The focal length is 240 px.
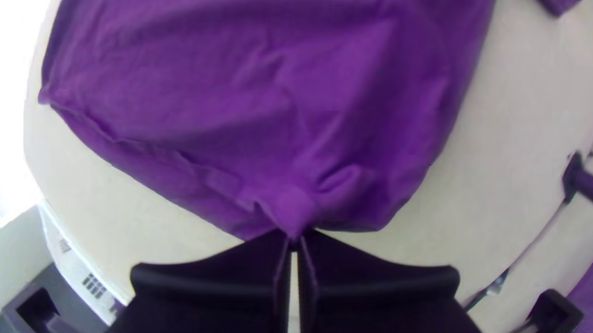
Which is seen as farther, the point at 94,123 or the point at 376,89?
the point at 94,123

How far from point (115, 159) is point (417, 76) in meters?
0.265

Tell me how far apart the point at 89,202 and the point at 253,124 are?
278 millimetres

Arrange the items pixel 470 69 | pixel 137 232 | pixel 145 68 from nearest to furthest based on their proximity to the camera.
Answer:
1. pixel 470 69
2. pixel 145 68
3. pixel 137 232

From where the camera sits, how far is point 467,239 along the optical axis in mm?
165

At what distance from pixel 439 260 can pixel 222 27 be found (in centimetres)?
26.0

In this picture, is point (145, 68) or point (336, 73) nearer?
point (336, 73)

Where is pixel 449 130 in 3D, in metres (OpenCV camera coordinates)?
(0.105, -0.025, 0.137)

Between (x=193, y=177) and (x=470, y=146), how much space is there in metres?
0.214

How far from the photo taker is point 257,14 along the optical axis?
0.133m

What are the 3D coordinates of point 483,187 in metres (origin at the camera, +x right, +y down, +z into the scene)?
(0.153, 0.017, 0.149)

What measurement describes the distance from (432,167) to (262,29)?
0.152 m

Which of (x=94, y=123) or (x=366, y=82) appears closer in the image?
(x=366, y=82)

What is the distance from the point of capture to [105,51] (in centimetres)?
15.4

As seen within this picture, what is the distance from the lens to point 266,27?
13.6cm

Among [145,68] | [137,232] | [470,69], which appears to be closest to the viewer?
[470,69]

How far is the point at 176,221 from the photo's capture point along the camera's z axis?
0.672 ft

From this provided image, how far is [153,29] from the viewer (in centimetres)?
14.3

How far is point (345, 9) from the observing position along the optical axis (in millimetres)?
123

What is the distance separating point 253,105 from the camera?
0.151 m

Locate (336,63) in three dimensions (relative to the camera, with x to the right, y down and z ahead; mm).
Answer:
(25, -63, 135)

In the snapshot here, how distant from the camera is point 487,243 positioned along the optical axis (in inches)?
6.40

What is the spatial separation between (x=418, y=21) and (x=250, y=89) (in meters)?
0.121
